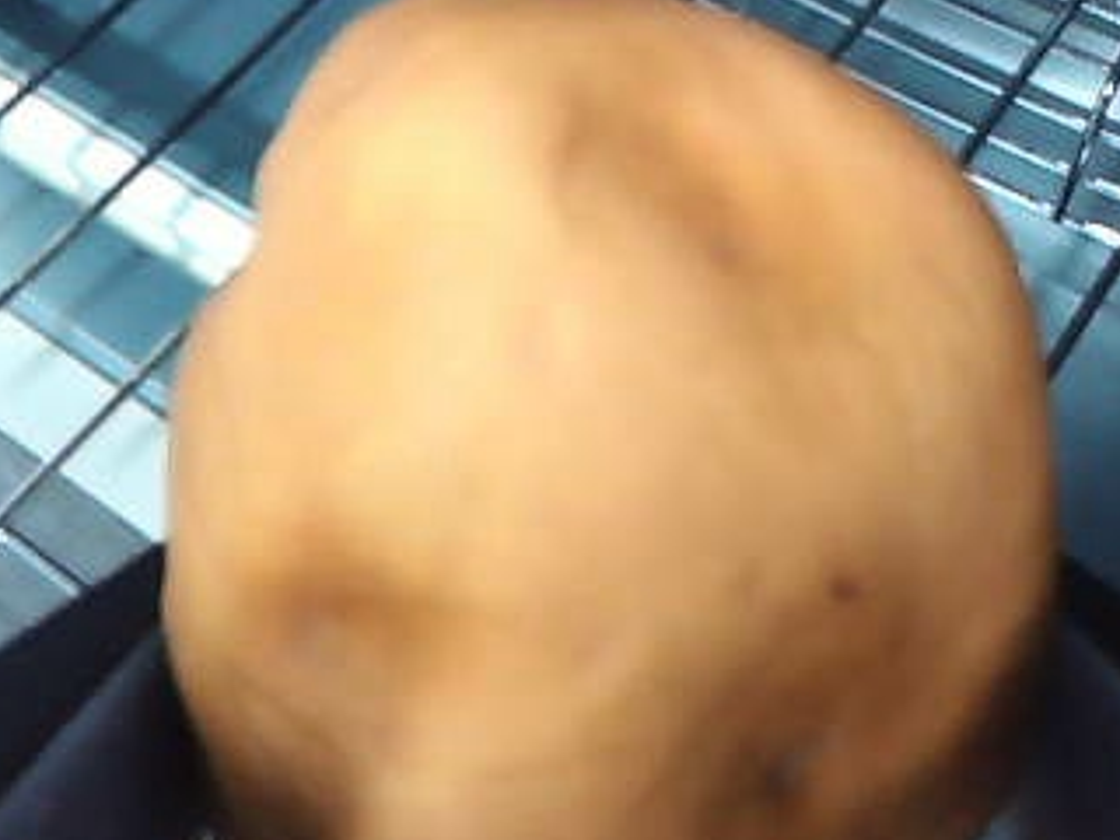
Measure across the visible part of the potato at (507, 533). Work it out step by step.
True span: about 5.5 cm
Edges: (169, 533), (1055, 533)
Span in the image = 1055 - 169 = 886 px
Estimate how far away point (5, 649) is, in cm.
10.1
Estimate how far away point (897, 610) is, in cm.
8.9
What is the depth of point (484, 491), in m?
0.082
